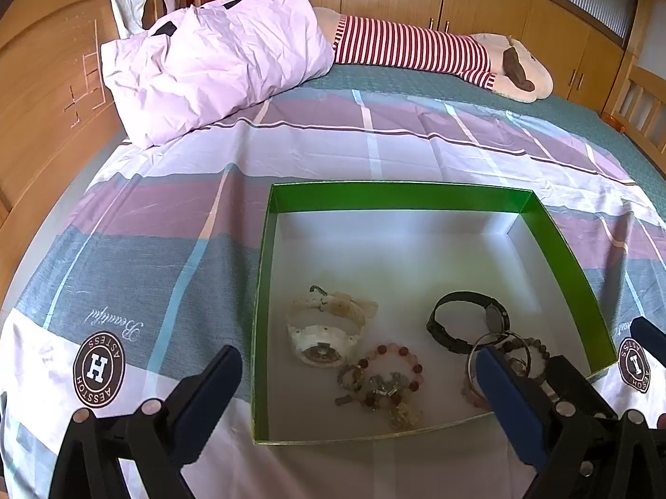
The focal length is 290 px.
Prompt: If the gripper traveled in a straight line from the camera to each object, which trip would be longer, the white watch near (316, 345) or the striped plush toy?
Response: The striped plush toy.

Prompt: To slide the white watch near (316, 345) toward the black watch near (497, 320), which way do I push it, left or right, from the camera's view?
Response: Right.

Prompt: If a spotlight sweeping sideways lit the white watch near (316, 345) first and then the striped plush toy, which way was it moving, left or right?
Response: Right.

Prompt: Does moving the striped plush toy to the image centre require increasing its x-coordinate?
Response: No.

Prompt: Which statement about distance from the camera is false: the striped plush toy is nearer or the black watch near (497, 320) is nearer?
Response: The striped plush toy is nearer.

